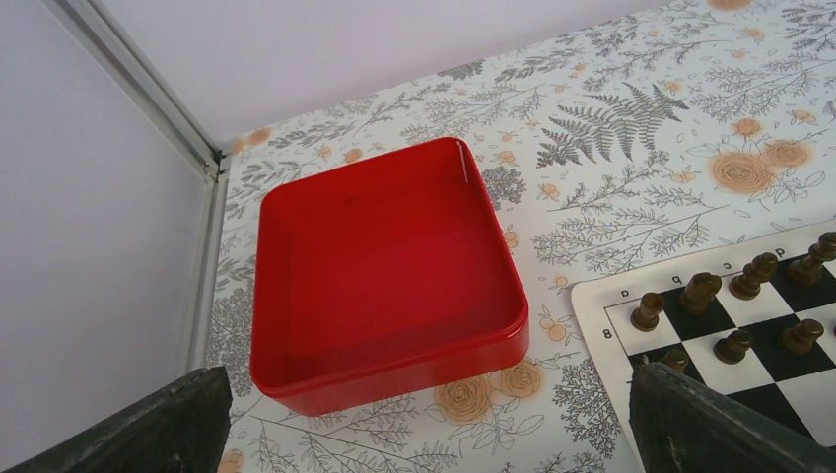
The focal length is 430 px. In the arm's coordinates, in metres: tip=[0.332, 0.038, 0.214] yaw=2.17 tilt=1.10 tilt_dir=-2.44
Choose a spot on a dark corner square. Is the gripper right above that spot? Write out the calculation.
Dark corner square: at (788, 367)
Going straight down, the gripper lands: below the picture
Gap right in the picture ≈ 0.185 m
Gap up in the picture ≈ 0.063 m
Picture right, in the arm's axes = (cos(yaw), sin(yaw)) = (cos(2.17), sin(2.17)) = (-0.564, 0.826)
Picture up, in the arm's axes = (-sin(yaw), cos(yaw)) = (-0.826, -0.564)
Move = gap right × picture right + gap up × picture up = 0.185 × (-0.564, 0.826) + 0.063 × (-0.826, -0.564) = (-0.156, 0.117) m
Target = tip + move = (0.332, 0.038) + (-0.156, 0.117) = (0.176, 0.155) m
Length of the move = √((-0.156)² + 0.117²) = 0.195 m
Lined up (within 0.02 m)? 0.195 ≥ 0.02, so no
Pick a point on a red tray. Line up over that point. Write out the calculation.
Red tray: at (390, 312)
Going straight down, the gripper lands: below the picture
Gap right in the picture ≈ -0.070 m
Gap up in the picture ≈ 0.125 m
Picture right, in the arm's axes = (cos(yaw), sin(yaw)) = (cos(2.17), sin(2.17)) = (-0.564, 0.826)
Picture up, in the arm's axes = (-sin(yaw), cos(yaw)) = (-0.826, -0.564)
Move = gap right × picture right + gap up × picture up = -0.070 × (-0.564, 0.826) + 0.125 × (-0.826, -0.564) = (-0.064, -0.128) m
Target = tip + move = (0.332, 0.038) + (-0.064, -0.128) = (0.268, -0.090) m
Length of the move = √((-0.064)² + (-0.128)²) = 0.143 m
Lined up already (within 0.02 m)? 0.143 ≥ 0.02, so no
